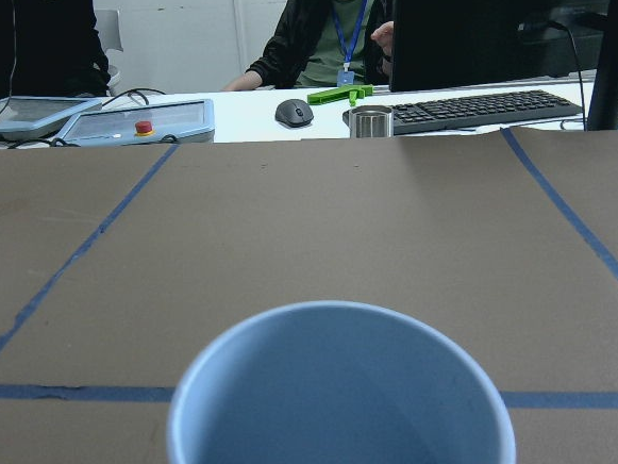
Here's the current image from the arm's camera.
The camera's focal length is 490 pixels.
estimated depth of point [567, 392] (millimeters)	251
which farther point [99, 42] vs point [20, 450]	point [99, 42]
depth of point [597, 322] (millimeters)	294
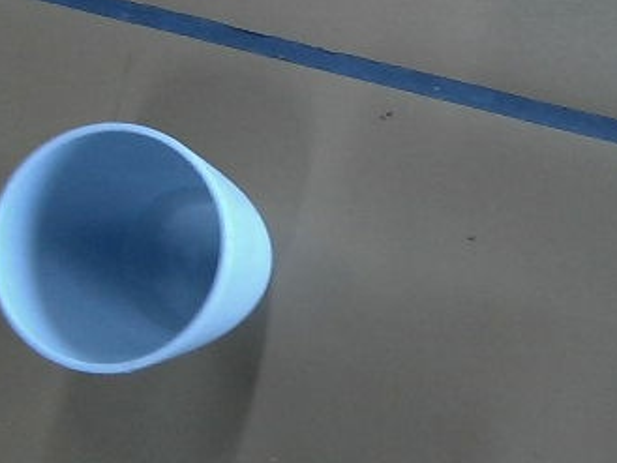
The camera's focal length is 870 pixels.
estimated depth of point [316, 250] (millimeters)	375
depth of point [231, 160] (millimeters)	385
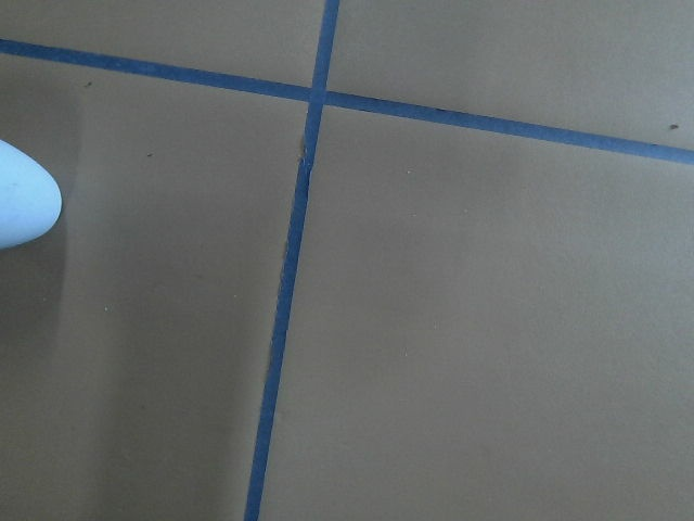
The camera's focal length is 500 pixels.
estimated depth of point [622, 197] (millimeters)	363
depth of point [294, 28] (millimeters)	354
